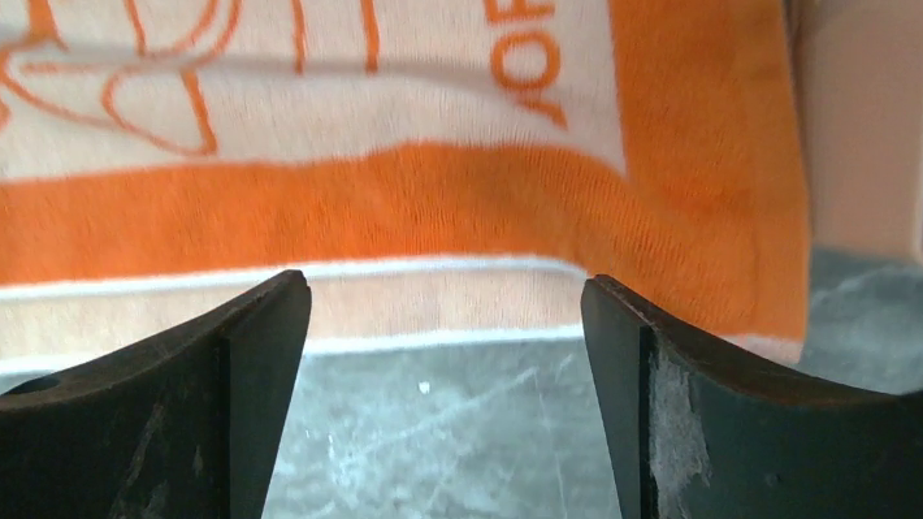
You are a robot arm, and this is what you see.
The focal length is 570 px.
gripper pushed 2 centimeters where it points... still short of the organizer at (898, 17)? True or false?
true
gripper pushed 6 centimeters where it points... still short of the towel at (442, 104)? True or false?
true
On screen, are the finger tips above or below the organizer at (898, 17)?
In the picture, the finger tips are below the organizer at (898, 17).
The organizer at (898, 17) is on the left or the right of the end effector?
Hmm, right.
